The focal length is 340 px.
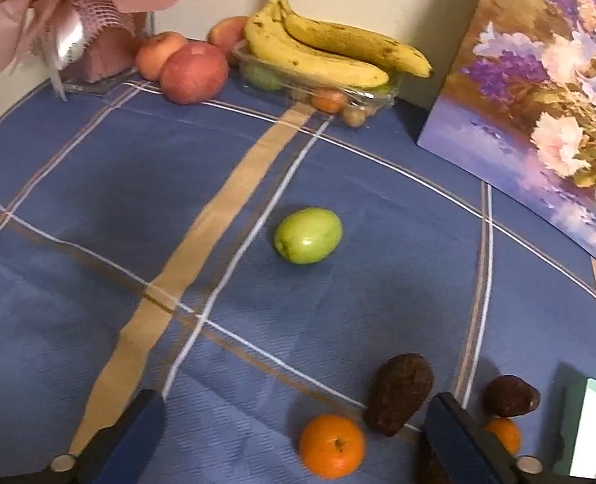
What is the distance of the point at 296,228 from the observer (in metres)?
0.23

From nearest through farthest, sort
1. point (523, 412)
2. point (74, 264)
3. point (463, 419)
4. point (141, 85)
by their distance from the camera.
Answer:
point (463, 419)
point (523, 412)
point (74, 264)
point (141, 85)

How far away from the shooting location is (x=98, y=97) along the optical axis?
34.8 centimetres

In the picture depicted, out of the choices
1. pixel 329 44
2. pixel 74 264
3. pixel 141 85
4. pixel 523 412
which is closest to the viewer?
pixel 523 412

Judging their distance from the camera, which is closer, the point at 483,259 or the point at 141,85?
the point at 483,259

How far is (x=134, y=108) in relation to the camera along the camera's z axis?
1.106ft

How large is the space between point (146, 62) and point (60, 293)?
290 mm

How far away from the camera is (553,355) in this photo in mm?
238

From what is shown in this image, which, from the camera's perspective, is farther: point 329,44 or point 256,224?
point 329,44

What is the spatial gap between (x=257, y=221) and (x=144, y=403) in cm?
19.2

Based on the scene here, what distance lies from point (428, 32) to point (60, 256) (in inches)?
17.98

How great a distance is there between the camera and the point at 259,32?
0.32m

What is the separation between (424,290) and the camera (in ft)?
0.83

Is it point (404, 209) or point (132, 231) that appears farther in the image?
point (404, 209)

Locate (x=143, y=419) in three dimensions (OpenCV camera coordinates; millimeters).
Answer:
(-44, 49, 78)

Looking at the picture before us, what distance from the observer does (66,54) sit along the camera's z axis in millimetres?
241

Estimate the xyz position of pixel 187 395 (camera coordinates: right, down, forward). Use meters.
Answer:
(-0.069, 0.093, 0.184)

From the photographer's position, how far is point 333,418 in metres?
0.17

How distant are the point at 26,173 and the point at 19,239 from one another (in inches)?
3.65

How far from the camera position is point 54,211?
24.5cm

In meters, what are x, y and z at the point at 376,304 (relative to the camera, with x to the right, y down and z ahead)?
(0.058, 0.045, 0.240)

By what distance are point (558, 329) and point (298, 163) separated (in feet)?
1.00

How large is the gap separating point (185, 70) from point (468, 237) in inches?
13.03
